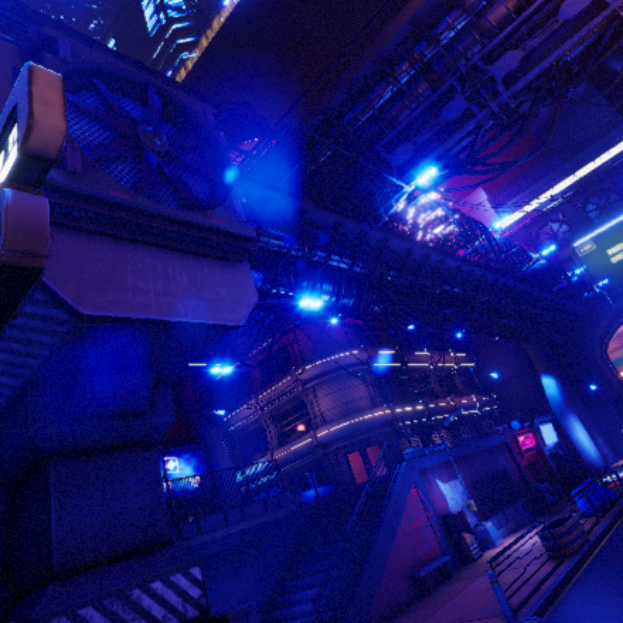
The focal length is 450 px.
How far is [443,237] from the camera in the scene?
21005 millimetres

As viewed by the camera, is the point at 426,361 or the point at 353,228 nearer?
the point at 353,228

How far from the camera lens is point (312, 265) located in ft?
55.9

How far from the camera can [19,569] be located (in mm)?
8652

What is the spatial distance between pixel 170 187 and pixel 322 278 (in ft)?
27.7

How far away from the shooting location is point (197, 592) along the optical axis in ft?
29.2

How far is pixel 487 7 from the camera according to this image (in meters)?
16.8

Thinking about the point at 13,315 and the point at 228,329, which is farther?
the point at 228,329

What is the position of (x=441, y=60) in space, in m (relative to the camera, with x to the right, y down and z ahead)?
(5.39, -10.48, 17.82)

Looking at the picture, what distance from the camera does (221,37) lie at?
72.5 m

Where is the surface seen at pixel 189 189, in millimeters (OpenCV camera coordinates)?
(-2499, -2525, 8908)

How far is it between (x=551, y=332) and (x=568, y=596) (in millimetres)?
26461

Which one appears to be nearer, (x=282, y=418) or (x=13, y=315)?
(x=13, y=315)

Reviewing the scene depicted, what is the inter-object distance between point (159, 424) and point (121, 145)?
5.79 m

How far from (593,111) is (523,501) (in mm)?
49259

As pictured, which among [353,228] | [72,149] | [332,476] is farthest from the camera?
[332,476]

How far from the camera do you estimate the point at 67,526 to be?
810 cm

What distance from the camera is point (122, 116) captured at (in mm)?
8559

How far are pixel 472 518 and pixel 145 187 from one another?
79.9 feet

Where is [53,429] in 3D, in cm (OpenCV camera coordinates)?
(-467, 208, 835)

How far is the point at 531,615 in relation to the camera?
1271cm

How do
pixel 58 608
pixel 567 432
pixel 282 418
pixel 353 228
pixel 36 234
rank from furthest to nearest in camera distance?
pixel 567 432
pixel 282 418
pixel 353 228
pixel 58 608
pixel 36 234

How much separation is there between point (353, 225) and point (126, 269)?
10384mm
